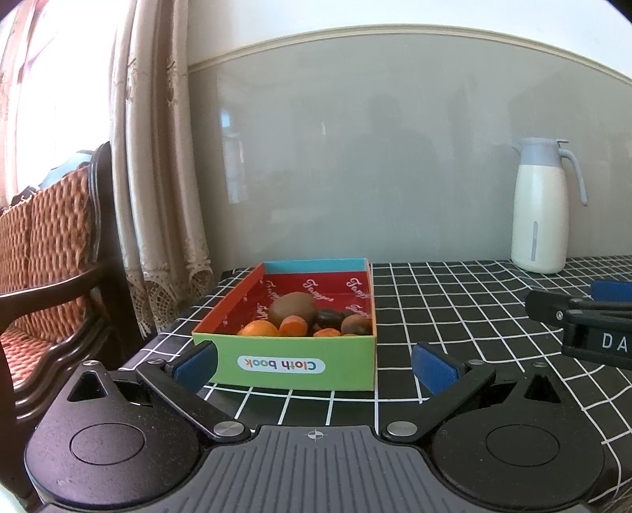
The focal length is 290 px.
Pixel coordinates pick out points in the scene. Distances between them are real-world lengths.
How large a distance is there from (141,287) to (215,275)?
192 mm

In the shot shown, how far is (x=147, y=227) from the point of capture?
544 millimetres

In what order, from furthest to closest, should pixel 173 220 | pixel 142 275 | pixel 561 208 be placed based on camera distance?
1. pixel 173 220
2. pixel 142 275
3. pixel 561 208

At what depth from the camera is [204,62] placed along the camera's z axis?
558mm

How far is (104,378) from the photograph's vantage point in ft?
0.234

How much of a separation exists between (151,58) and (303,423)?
75.5 centimetres

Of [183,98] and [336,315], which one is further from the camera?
[183,98]

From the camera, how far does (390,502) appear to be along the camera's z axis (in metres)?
0.038

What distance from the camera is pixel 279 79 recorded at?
547 millimetres

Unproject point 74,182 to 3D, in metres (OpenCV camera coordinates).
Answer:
(-0.665, -0.249, 0.579)

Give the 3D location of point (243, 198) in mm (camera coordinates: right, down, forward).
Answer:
(-165, -169, 641)

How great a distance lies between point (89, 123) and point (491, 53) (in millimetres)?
1262

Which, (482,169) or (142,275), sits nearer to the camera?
(482,169)

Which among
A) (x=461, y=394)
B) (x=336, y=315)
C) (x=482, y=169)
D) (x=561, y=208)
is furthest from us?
(x=482, y=169)

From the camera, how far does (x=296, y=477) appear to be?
0.046 m

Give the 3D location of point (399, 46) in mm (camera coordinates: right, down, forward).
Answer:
(178, -487, 477)

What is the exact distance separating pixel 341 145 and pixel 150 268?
475 mm

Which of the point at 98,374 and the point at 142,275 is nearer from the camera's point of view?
the point at 98,374

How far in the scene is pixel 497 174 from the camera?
20.30 inches

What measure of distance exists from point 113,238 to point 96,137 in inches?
17.48

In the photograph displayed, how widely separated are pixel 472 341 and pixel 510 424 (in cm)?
27.2

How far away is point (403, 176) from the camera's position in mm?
562

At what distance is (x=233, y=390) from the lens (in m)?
0.251
